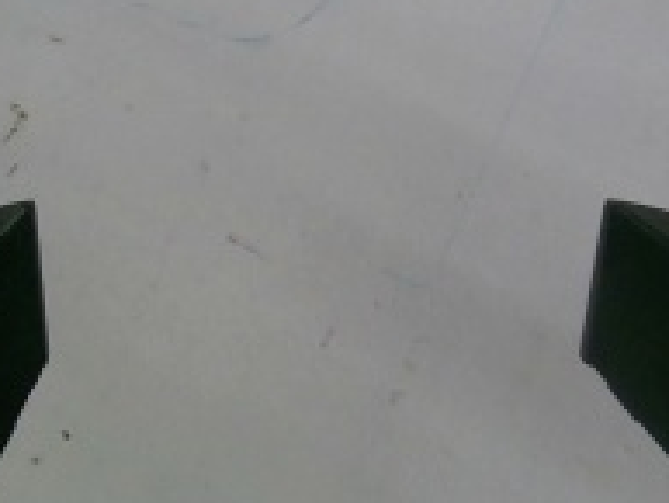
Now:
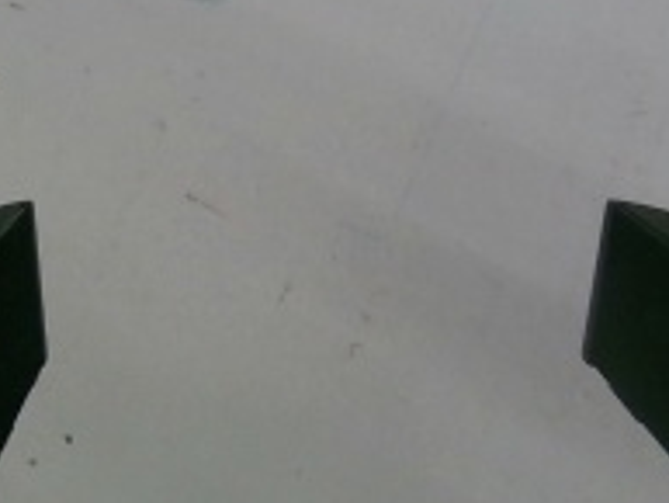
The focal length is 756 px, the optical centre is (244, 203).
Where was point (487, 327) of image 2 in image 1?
[529, 378]
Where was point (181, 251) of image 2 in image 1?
[223, 293]
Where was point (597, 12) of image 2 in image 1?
[639, 70]
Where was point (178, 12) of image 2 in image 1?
[222, 52]
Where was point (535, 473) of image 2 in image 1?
out of view
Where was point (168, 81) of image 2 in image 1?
[211, 121]
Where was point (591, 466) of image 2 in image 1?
out of view
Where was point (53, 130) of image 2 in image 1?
[94, 166]
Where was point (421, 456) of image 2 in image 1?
out of view
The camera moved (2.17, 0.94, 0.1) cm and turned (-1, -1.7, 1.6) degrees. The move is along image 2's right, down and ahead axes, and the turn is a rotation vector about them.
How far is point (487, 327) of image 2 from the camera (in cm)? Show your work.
In image 1: (529, 378)
Lens distortion: small
Corrected for the turn = (529, 378) rotated by (1, 1.7, -1.6) degrees = (558, 358)
Disparity in x = 558 − 487 = 71 px
Pixels from centre = 558 − 244 = 314 px
Depth = (focal length × move right − pixels from centre × move ahead) ÷ disparity = (756 × 2.17 − 314 × 0.1) ÷ 71 = (1640.52 − 31.4) ÷ 71 = 1609.12 ÷ 71 = 22.7 cm
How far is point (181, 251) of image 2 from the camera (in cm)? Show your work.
In image 1: (223, 293)
Lens distortion: small
Corrected for the turn = (223, 293) rotated by (1, 1.7, -1.6) degrees = (248, 280)
Disparity in x = 248 − 181 = 67 px
Pixels from centre = 248 − 244 = 4 px
Depth = (focal length × move right − pixels from centre × move ahead) ÷ disparity = (756 × 2.17 − 4 × 0.1) ÷ 67 = (1640.52 − 0.4) ÷ 67 = 1640.12 ÷ 67 = 24.5 cm
